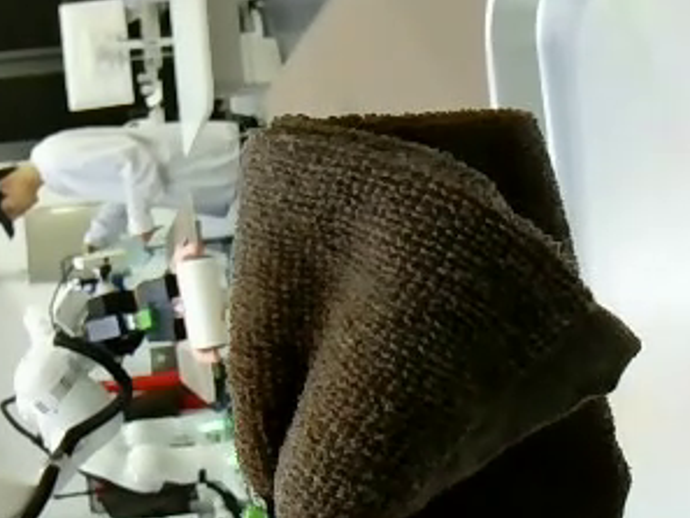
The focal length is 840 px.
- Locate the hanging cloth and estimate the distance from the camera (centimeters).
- x=421, y=351, 12.3 cm
